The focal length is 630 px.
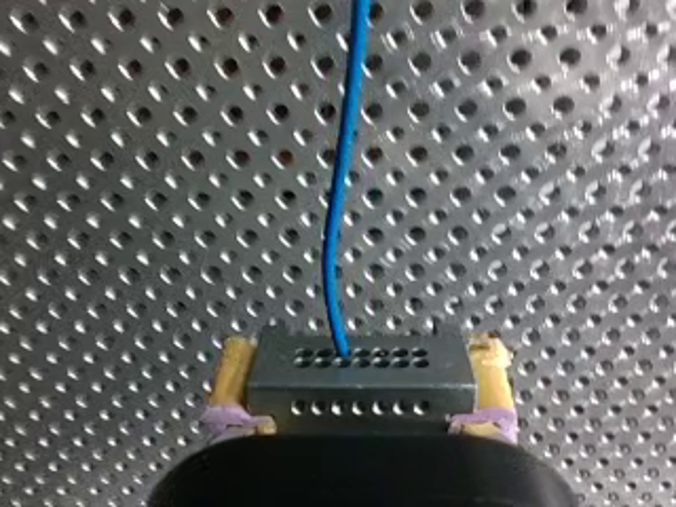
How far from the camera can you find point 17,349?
1.107ft

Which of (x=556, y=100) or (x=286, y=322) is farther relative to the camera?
(x=286, y=322)

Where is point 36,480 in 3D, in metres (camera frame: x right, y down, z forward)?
(-0.180, 0.136, 0.383)

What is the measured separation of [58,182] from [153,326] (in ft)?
0.27

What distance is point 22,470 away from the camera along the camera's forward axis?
379 mm

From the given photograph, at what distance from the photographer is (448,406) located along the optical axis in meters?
0.11

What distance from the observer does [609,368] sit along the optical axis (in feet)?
1.08

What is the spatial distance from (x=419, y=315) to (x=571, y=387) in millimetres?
94

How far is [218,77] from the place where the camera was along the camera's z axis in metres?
0.27

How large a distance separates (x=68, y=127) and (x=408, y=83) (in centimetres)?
14.8

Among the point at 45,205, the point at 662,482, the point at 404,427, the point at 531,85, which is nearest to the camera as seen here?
the point at 404,427

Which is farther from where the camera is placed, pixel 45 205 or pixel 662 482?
pixel 662 482

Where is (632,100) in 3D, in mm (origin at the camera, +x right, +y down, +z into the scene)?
(124, -64, 266)

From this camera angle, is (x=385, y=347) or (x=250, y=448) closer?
(x=250, y=448)

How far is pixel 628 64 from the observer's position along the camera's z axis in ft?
0.85

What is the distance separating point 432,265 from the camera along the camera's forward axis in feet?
1.00

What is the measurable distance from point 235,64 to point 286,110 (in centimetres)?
2.8

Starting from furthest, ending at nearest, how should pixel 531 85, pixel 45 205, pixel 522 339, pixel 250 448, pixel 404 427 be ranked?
pixel 522 339 > pixel 45 205 > pixel 531 85 > pixel 404 427 > pixel 250 448

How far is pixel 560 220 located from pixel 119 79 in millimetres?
204

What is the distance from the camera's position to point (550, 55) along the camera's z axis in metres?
0.26

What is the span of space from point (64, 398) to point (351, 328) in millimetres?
164

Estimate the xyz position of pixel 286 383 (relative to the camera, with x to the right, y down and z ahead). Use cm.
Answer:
(-0.9, 2.2, 10.9)

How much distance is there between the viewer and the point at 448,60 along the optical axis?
263 millimetres
